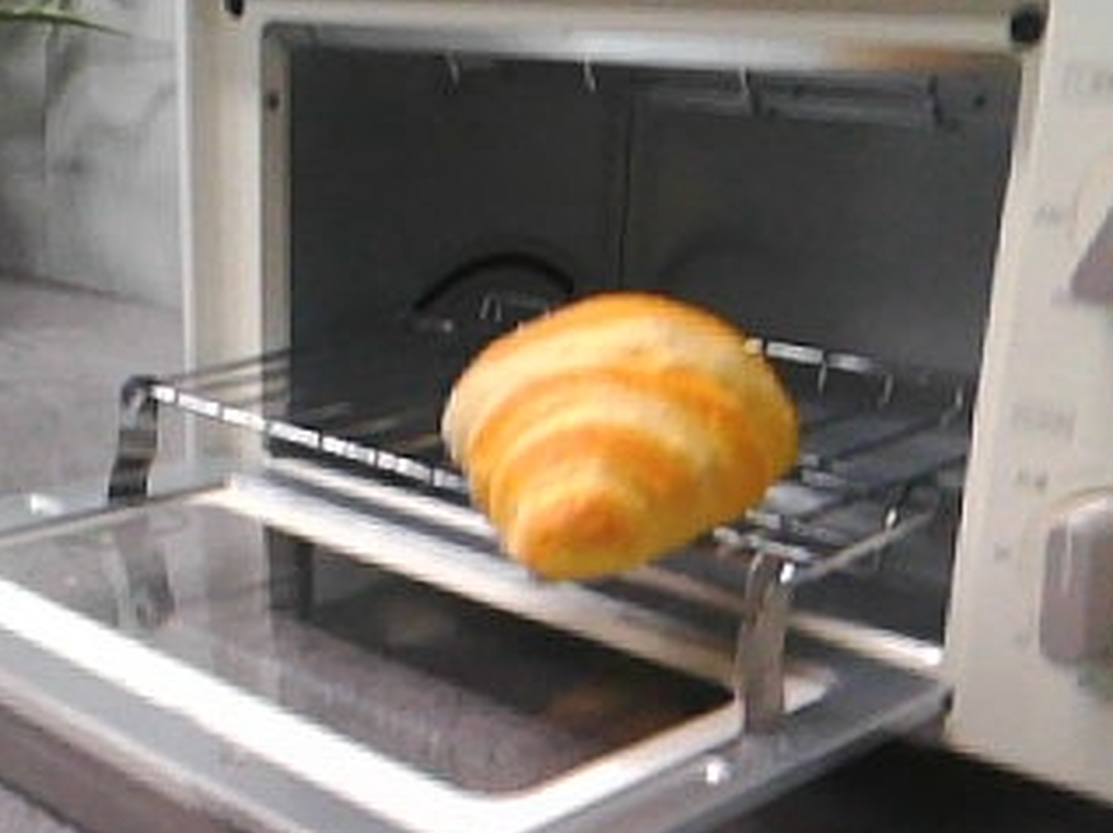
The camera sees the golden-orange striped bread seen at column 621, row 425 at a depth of 37.2 centimeters.
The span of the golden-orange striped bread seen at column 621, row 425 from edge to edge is 7.4 centimeters.
